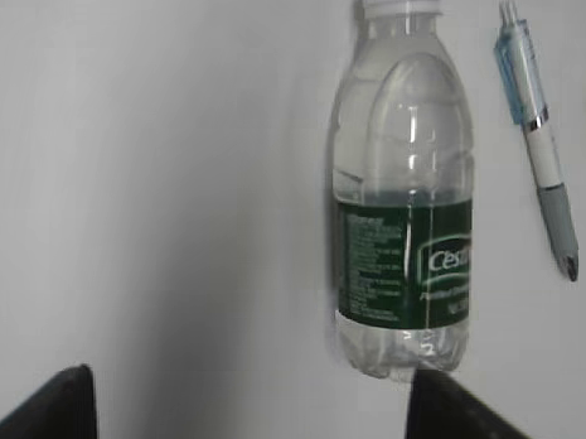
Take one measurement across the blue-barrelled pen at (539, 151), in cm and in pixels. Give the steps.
True size ≈ 14.5 cm
Endpoints: (502, 1), (571, 280)
Size in the image = sqrt((571 - 502)^2 + (280 - 1)^2) = 287 px
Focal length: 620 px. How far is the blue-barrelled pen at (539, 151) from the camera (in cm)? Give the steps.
Depth = focal length * true size / size in the image = 620 * 14.5 / 287 = 31.3 cm
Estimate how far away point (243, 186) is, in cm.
29.7
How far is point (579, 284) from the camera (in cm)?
33.2
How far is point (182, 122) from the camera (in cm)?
28.8
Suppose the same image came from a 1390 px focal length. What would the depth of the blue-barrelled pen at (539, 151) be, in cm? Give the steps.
Depth = focal length * true size / size in the image = 1390 * 14.5 / 287 = 70.2 cm
